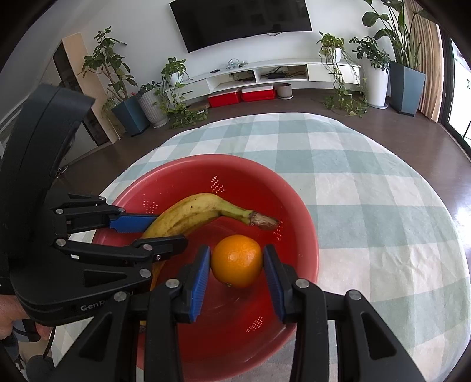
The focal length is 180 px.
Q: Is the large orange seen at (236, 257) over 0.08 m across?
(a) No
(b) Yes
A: (a) No
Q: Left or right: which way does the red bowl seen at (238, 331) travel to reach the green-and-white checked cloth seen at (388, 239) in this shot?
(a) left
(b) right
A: (b) right
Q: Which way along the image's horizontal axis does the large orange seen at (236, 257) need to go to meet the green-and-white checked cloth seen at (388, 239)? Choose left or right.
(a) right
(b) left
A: (a) right
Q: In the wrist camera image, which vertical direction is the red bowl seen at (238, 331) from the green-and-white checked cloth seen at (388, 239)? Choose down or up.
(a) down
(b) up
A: (a) down
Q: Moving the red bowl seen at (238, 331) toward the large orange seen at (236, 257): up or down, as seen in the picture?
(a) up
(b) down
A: (a) up
